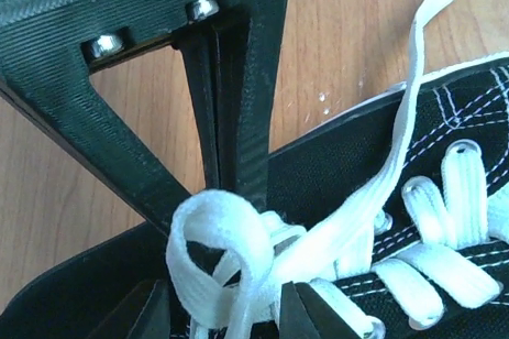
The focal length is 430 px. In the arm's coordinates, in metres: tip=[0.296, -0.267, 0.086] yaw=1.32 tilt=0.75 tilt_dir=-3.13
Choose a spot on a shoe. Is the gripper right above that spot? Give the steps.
Shoe: pixel (432, 233)
Where the gripper would land: (232, 307)
Error right in the picture: about 0.051 m
Error up in the picture: about 0.018 m
Picture right, in the arm's axes = (cos(yaw), sin(yaw)) = (cos(1.32), sin(1.32)) = (0.248, 0.969)
Picture up, in the arm's axes = (-sin(yaw), cos(yaw)) = (-0.969, 0.248)
Move = error right * picture right + error up * picture up = 0.051 * (0.248, 0.969) + 0.018 * (-0.969, 0.248) = (-0.005, 0.054) m
New position = tip + move = (0.296, -0.267) + (-0.005, 0.054) = (0.291, -0.213) m
Distance to move = sqrt((-0.005)^2 + 0.054^2) = 0.054 m
Lined up (within 0.02 m)? 0.054 >= 0.02, so no
